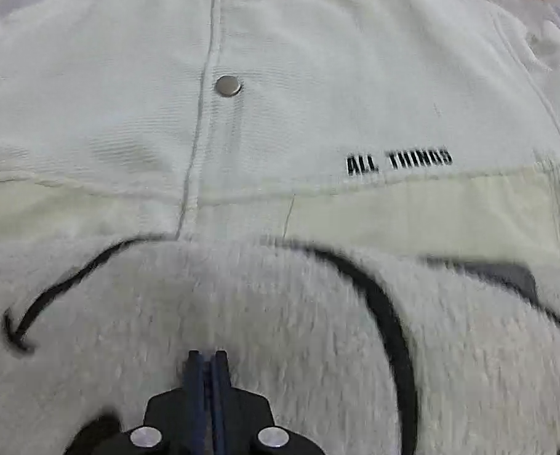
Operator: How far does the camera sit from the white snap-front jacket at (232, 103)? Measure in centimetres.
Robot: ~23.6 centimeters.
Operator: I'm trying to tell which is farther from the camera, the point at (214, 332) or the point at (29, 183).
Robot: The point at (29, 183).
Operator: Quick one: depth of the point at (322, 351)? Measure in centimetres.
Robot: ~11.9 centimeters.
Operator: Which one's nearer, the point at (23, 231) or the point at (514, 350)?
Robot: The point at (514, 350).
